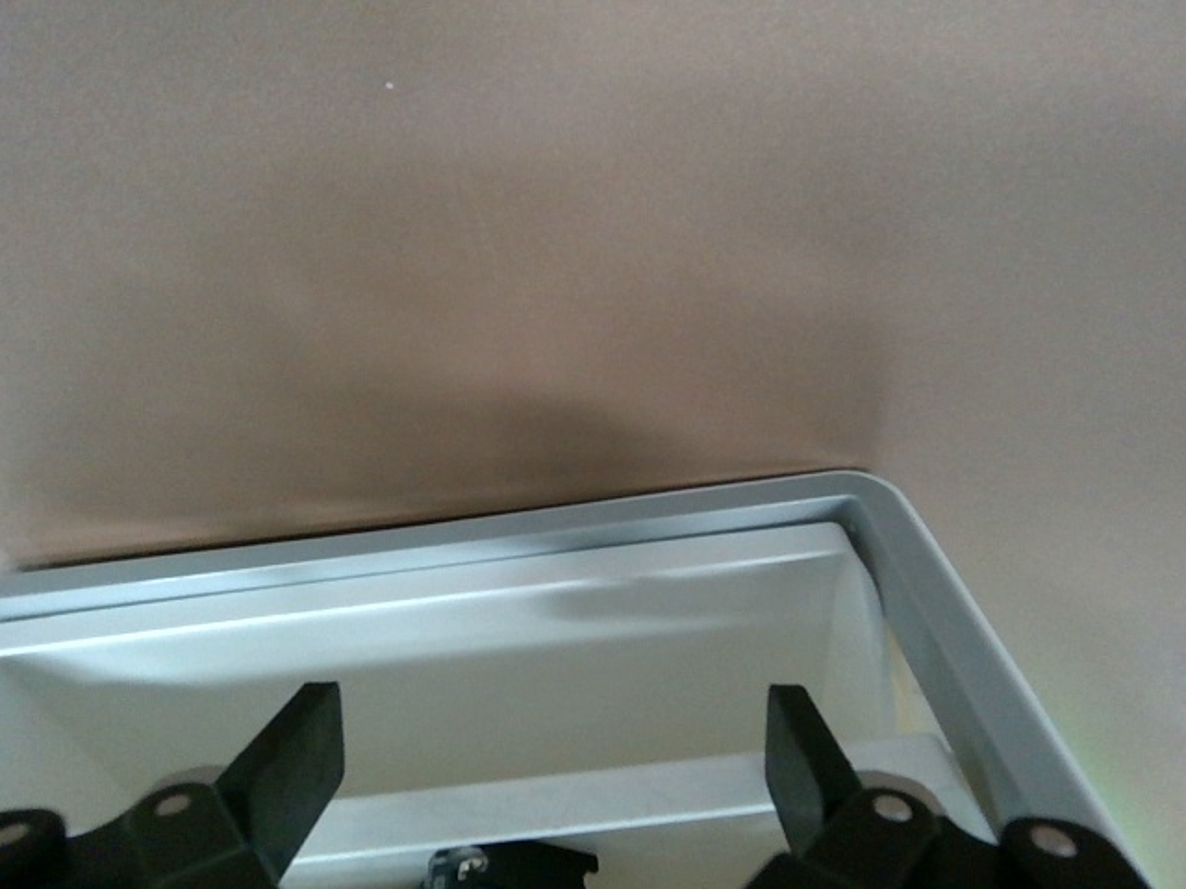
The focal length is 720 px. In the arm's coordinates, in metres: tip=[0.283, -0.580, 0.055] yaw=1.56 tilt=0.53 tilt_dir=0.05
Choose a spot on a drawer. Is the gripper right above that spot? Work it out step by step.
Drawer: pixel (555, 612)
Where the gripper would land: (553, 723)
Offset right in the image ≈ -0.001 m
Offset up in the image ≈ -0.010 m, after correcting for the viewing angle (in raw pixels, the point is above the landing spot)
Image right, in the arm's axes = (cos(yaw), sin(yaw)) = (cos(1.56), sin(1.56)) = (0.011, 1.000)
Image up, in the arm's axes = (-sin(yaw), cos(yaw)) = (-1.000, 0.011)
Move = offset right · image right + offset up · image up = -0.001 · (0.011, 1.000) + (-0.010) · (-1.000, 0.011) = (0.010, -0.001) m
New position = tip + move = (0.283, -0.580) + (0.010, -0.001) = (0.293, -0.581) m
Distance to move = √(0.010² + (-0.001)²) = 0.010 m
Lined up (within 0.02 m)? 0.010 < 0.02, so yes
